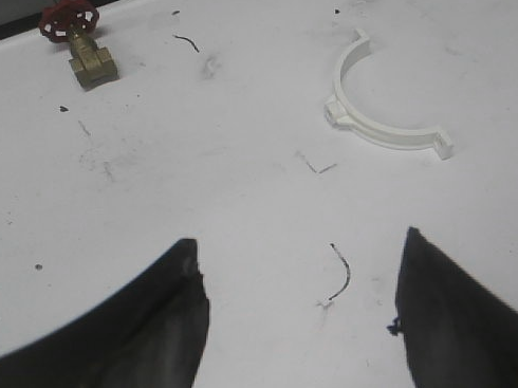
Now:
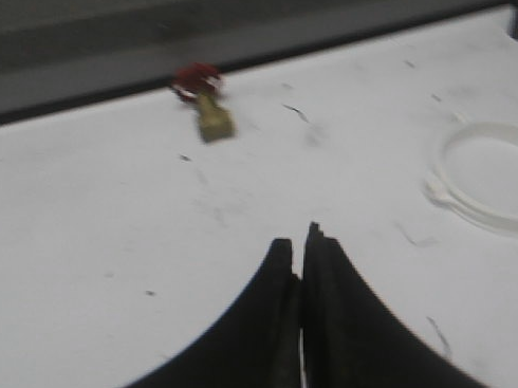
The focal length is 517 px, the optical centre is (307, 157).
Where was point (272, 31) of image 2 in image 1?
out of view
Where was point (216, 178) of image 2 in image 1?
[103, 126]
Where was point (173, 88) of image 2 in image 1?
[43, 29]
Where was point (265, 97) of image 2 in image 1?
[152, 28]
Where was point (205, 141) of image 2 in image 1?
[84, 86]
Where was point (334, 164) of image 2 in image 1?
[231, 96]
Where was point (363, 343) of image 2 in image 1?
on the gripper
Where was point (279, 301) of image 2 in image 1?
on the gripper
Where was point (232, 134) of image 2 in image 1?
[115, 75]
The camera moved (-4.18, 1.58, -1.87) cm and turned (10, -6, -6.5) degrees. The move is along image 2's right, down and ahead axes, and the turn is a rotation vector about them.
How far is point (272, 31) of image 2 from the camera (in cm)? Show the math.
Match in image 1: out of view, so can't triangulate
Estimated depth ≈ 57.8 cm
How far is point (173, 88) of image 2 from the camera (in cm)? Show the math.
Match in image 1: (43, 29)
Lens distortion: small
Corrected for the turn = (43, 29) rotated by (-10, 6, 6.5) degrees = (125, 101)
Disparity in x = 125 − 173 = -48 px
Pixels from centre = 125 − 307 = -182 px
Depth = (focal length × move right − pixels from centre × move ahead) / disparity = (517 × (-4.18) − (-182) × (-1.87)) / (-48) = (-2161.06 − 340.34) / (-48) = -2501.4 / (-48) = 52.1 cm
